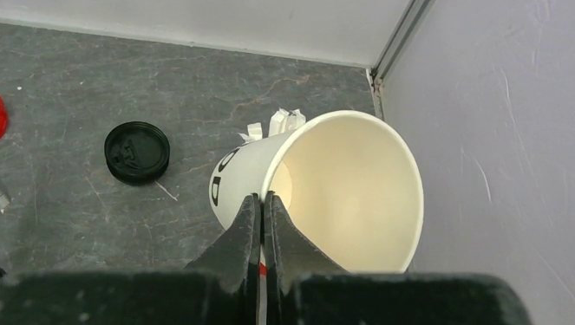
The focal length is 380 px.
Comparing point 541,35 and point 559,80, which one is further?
point 541,35

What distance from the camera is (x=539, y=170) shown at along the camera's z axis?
0.401 m

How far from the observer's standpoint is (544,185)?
39.3 cm

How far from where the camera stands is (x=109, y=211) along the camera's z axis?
0.536m

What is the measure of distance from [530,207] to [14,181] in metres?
0.672

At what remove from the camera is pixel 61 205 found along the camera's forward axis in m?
0.526

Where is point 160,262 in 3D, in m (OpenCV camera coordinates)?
(-0.178, 0.139, 0.515)

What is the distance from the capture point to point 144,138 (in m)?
0.564

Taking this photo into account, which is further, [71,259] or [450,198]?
[450,198]

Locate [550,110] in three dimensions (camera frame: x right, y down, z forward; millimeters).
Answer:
(270, -54, 396)

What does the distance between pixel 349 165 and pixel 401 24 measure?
61.7 cm

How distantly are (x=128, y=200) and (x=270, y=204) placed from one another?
0.481 m

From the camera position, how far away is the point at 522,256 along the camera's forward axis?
0.411 m

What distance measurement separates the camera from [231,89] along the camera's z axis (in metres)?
0.695

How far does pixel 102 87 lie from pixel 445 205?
594mm

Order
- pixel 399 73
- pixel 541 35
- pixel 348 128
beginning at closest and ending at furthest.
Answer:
pixel 348 128 < pixel 541 35 < pixel 399 73

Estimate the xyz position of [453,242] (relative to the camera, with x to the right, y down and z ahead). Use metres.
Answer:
(0.227, 0.110, 0.526)

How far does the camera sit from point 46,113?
0.597 metres

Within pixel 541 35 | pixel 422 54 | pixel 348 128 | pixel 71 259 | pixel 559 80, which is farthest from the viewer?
pixel 422 54

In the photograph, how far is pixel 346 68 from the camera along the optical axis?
78.0 centimetres

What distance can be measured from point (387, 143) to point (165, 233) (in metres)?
0.442

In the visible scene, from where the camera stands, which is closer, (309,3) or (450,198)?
(450,198)

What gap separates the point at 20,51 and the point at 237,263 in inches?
30.38
